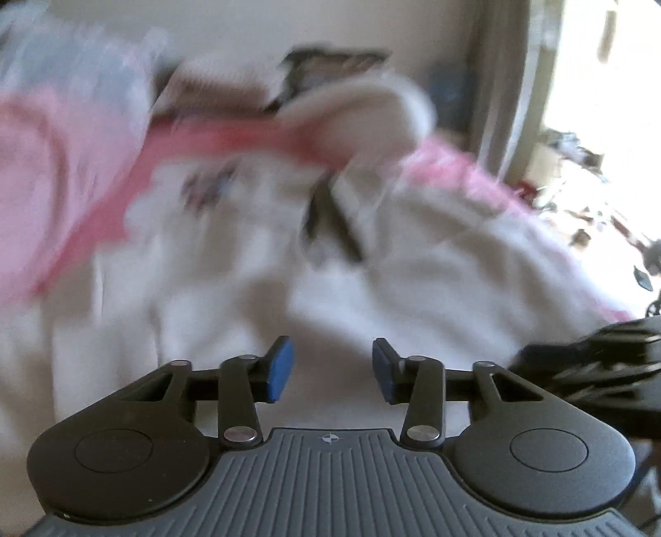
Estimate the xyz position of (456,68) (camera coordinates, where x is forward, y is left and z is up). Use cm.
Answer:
(127.8, -66.9, 107.5)

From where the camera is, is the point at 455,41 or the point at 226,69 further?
the point at 455,41

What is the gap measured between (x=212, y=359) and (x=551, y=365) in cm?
21.0

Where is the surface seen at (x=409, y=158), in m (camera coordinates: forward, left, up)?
(0.390, -0.108, 0.153)

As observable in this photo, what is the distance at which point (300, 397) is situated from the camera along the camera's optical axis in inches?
5.83

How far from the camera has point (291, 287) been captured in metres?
0.211

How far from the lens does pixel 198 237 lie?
23.7 cm

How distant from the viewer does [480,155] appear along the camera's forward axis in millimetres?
1396

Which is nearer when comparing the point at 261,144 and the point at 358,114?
the point at 358,114

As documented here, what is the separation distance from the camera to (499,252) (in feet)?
0.854

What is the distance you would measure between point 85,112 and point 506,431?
1.583 ft

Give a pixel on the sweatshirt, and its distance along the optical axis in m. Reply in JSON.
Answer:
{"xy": [413, 289], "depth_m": 0.222}

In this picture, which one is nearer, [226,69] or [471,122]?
[226,69]

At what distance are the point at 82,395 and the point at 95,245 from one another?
0.547 feet

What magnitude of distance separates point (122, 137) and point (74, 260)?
8.65 inches

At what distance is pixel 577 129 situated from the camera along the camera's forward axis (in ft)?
4.571

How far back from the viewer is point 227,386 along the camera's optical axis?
81 mm

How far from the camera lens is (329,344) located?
17.6 cm
